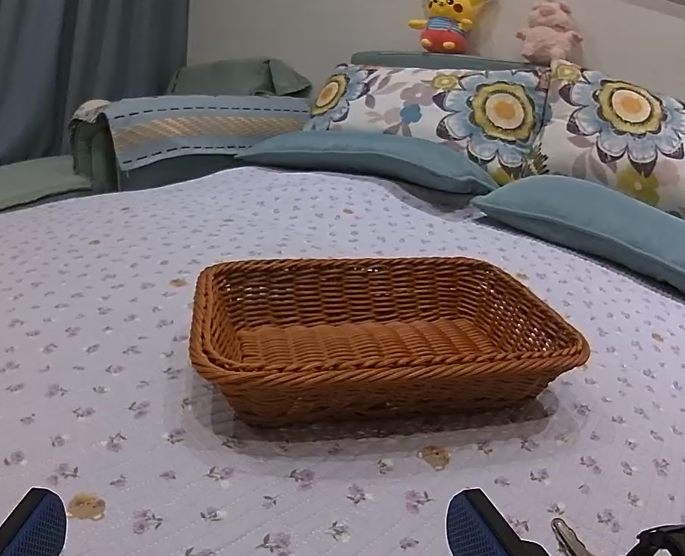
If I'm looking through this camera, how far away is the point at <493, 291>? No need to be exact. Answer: 44 cm
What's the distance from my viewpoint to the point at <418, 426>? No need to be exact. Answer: 31 cm
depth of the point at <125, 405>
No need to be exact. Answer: 28 cm
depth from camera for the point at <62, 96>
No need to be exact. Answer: 185 cm
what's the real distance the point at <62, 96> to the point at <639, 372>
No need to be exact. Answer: 241 cm
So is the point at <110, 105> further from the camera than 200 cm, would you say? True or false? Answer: False
